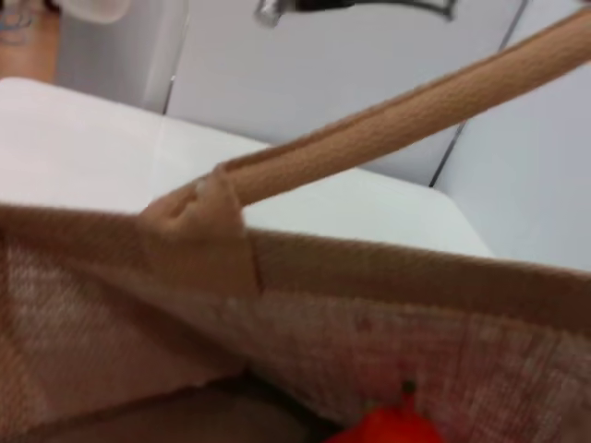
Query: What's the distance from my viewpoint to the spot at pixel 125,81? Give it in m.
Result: 0.729 m or so.
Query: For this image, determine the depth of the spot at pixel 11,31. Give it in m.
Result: The spot at pixel 11,31 sits about 2.656 m away.
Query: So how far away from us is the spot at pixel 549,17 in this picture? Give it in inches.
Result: Roughly 25.6 in from the viewpoint.
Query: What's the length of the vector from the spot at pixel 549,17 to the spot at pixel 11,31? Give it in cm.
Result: Around 268.2 cm, point to point.
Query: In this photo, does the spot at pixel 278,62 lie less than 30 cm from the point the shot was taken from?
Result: nope
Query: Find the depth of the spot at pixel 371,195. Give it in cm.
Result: Roughly 69.4 cm from the viewpoint.
